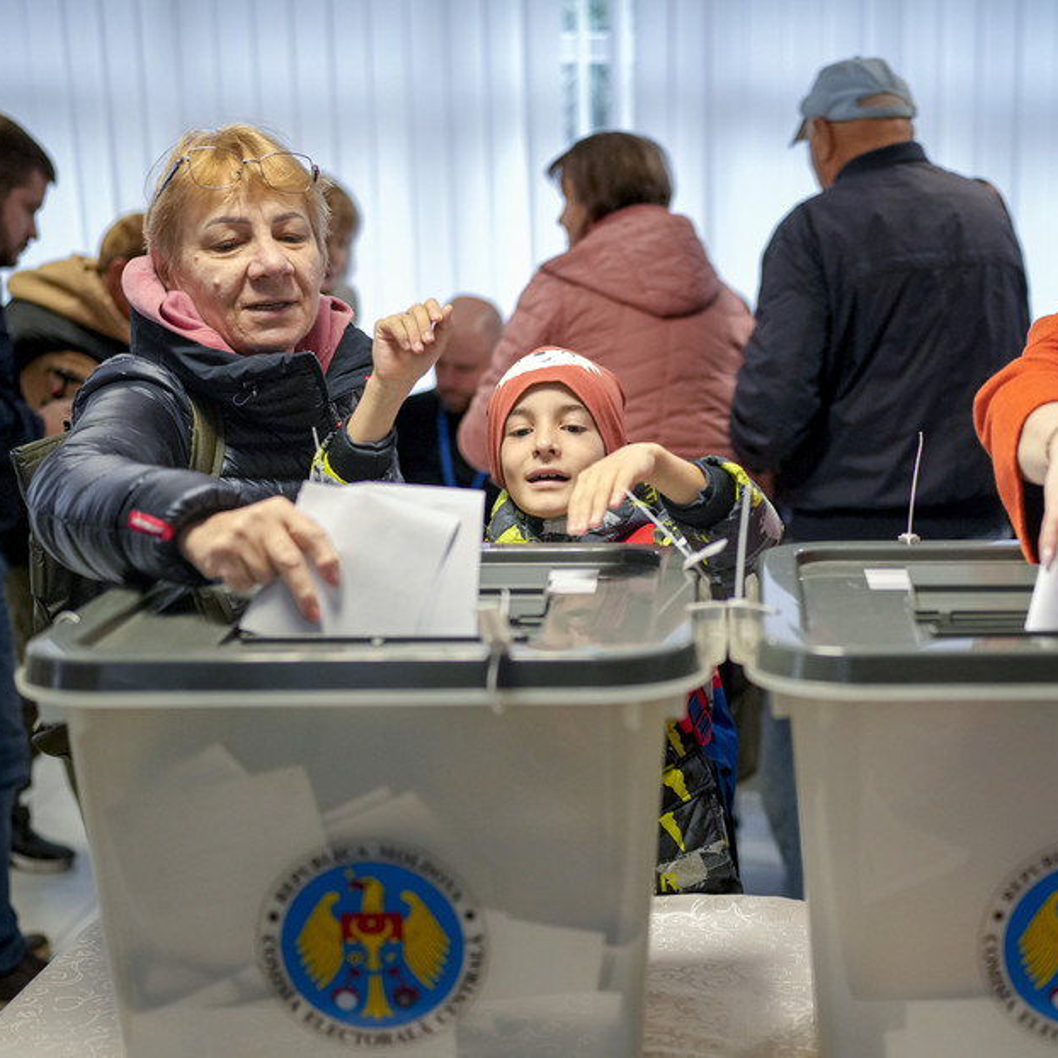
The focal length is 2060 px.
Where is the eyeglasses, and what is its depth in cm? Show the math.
Location: (233, 169)
Opposite edges: (169, 169), (317, 172)
Size in pixels = √((317 − 169)² + (172 − 169)²) = 148 px
Real size ≈ 15.3 cm
Depth = focal length × real size / size in pixels = 2060 × 15.3 / 148 = 213.0 cm
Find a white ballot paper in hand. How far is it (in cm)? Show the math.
Location: (386, 563)
Opposite edges: (245, 609), (480, 534)
Size in pixels = √((480 − 245)² + (609 − 534)²) = 247 px
Real size ≈ 21.5 cm
Depth = focal length × real size / size in pixels = 2060 × 21.5 / 247 = 179.3 cm
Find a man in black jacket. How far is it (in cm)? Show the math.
Location: (876, 346)
Opposite edges: (796, 893), (904, 87)
Size in pixels = √((904 − 796)² + (893 − 87)²) = 813 px
Real size ≈ 134.7 cm
Depth = focal length × real size / size in pixels = 2060 × 134.7 / 813 = 341.3 cm
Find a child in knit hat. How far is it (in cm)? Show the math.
Location: (626, 506)
Opposite edges: (555, 347), (739, 890)
Size in pixels = √((739 − 555)² + (890 − 347)²) = 573 px
Real size ≈ 64.7 cm
Depth = focal length × real size / size in pixels = 2060 × 64.7 / 573 = 232.6 cm
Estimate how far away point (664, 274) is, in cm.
352.3
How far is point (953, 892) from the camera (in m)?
1.765
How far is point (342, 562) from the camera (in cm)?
179.1
